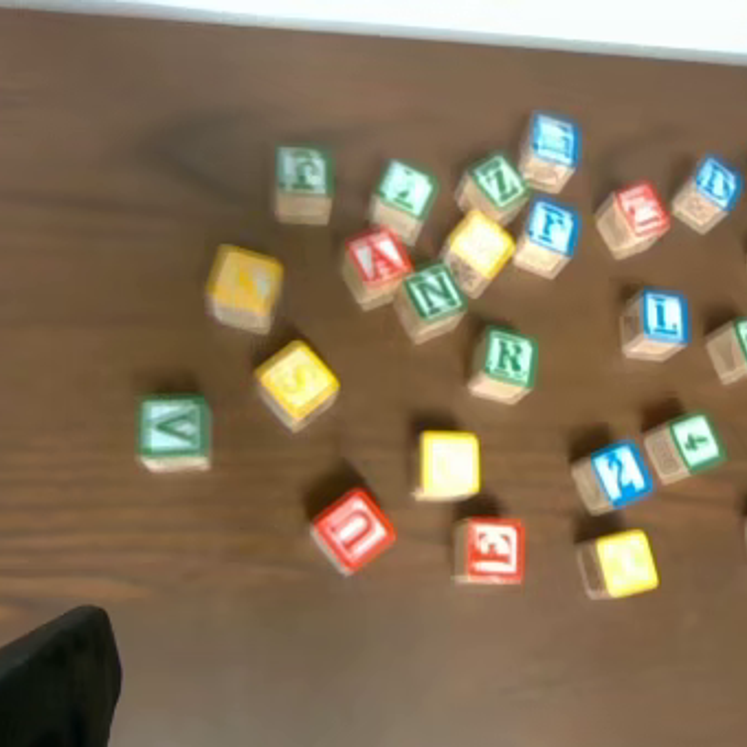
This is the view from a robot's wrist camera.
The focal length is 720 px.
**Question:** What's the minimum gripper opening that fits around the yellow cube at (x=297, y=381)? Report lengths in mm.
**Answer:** 36 millimetres

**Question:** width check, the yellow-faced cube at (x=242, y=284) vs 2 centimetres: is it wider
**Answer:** yes

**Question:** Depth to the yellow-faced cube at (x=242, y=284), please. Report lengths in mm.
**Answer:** 372 millimetres

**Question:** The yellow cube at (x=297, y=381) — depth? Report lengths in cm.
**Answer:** 36.6 centimetres

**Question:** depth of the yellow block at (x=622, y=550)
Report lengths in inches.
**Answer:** 15.2 inches

